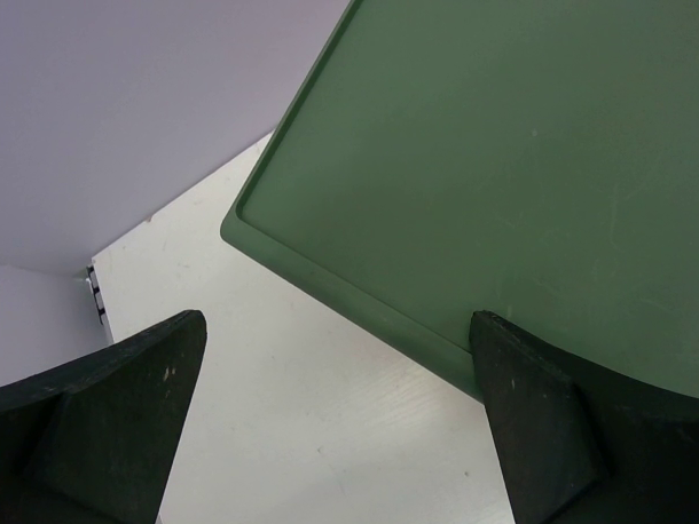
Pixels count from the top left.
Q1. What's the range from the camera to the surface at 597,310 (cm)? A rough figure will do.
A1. 14cm

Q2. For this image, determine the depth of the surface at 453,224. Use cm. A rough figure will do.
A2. 16cm

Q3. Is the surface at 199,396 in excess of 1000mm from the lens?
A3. no

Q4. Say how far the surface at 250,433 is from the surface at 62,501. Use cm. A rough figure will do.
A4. 35cm

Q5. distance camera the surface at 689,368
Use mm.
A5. 128mm

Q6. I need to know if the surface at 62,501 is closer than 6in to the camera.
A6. yes

